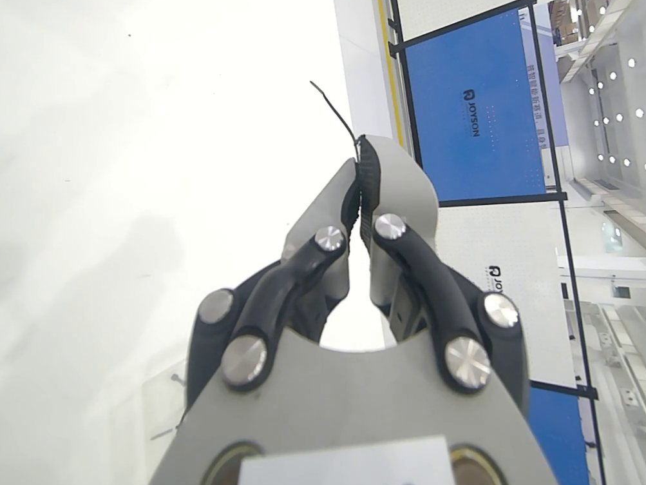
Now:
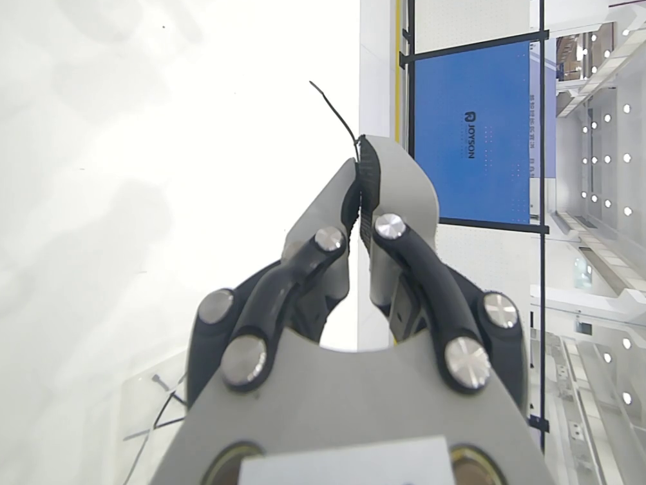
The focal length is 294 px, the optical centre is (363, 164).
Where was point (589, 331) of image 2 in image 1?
[626, 294]
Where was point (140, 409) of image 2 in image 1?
[163, 409]
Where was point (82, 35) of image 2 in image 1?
[50, 53]
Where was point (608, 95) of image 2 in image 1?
[610, 53]
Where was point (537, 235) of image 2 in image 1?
[556, 204]
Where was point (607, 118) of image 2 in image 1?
[612, 76]
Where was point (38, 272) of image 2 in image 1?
[41, 283]
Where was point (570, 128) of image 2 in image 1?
[577, 92]
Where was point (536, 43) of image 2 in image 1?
[525, 10]
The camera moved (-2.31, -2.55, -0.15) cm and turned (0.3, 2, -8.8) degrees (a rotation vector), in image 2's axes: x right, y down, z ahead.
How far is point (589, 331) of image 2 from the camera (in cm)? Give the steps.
In image 1: (626, 294)
Lens distortion: small
With the camera's turn undone = (626, 294) rotated by (-0.3, -2, 8.8) degrees = (587, 329)
Shift in x = 587 - 589 = -2 px, too small to triangulate
Estimated depth: about 520.2 cm
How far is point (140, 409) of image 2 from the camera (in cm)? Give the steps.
In image 1: (163, 409)
Lens distortion: too large to triangulate
Estimated depth: about 25.2 cm
